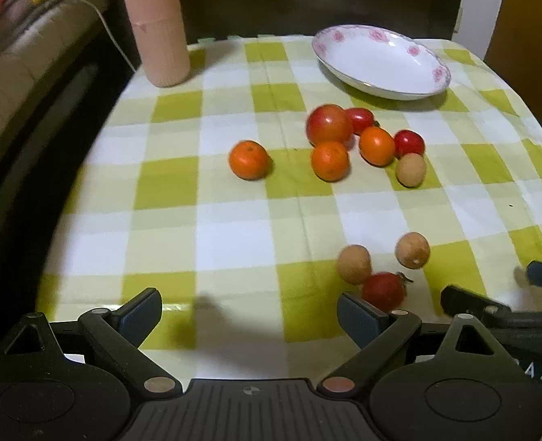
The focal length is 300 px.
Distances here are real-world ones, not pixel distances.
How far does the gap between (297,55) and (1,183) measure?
37.9 cm

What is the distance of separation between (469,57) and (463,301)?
0.455 m

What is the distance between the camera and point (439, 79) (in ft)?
1.030

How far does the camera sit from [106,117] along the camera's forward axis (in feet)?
1.031

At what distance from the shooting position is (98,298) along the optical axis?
0.615 feet

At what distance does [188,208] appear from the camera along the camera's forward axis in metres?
0.234

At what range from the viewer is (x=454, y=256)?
8.41 inches

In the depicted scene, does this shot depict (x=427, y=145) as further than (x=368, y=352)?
Yes

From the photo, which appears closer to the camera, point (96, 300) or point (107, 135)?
point (96, 300)

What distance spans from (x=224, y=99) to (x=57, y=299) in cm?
26.0

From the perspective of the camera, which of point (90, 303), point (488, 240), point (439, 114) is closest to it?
point (90, 303)

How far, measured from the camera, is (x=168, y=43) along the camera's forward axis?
284 mm

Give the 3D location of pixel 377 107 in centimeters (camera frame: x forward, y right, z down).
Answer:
(31.4, 12.2, -12.7)

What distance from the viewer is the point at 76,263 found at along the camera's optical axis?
0.660 feet

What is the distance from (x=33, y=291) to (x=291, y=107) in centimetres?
30.5

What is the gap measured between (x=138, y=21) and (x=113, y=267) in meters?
0.254

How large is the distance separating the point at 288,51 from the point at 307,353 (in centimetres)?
37.9

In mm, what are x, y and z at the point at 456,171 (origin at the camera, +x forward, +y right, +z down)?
(265, 189, -50)

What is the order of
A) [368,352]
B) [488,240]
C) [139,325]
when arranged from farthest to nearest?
[488,240], [139,325], [368,352]

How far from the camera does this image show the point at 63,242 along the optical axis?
20.9 cm

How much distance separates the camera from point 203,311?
0.189 metres

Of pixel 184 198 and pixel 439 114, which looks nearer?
pixel 184 198

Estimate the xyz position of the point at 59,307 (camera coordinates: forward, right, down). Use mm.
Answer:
(180, -158, 66)
